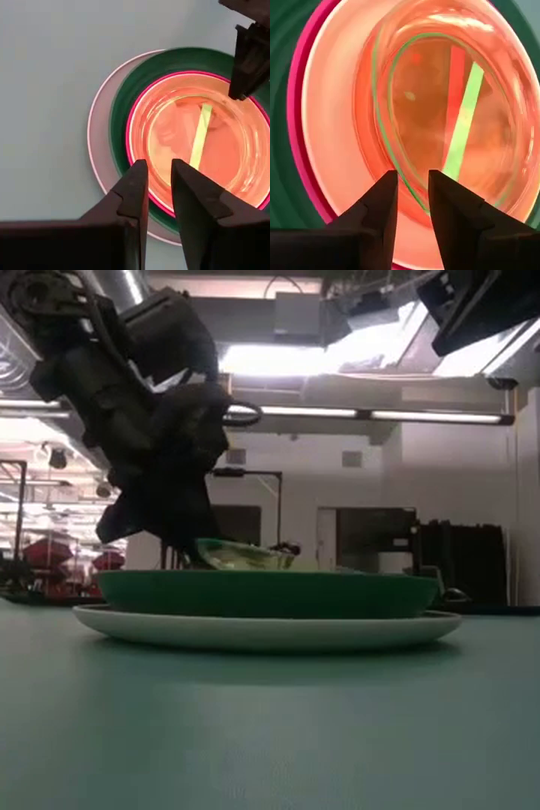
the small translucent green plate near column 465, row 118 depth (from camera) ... 17.4cm
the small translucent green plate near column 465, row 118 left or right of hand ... right
